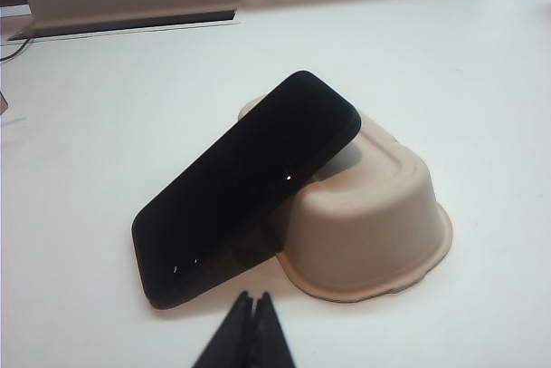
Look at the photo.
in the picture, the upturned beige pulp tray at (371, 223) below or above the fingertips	above
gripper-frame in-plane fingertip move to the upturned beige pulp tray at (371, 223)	right 48 millimetres / down 69 millimetres
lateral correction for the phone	left
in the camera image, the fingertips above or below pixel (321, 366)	above
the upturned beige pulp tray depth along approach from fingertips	107 millimetres
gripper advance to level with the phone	137 millimetres
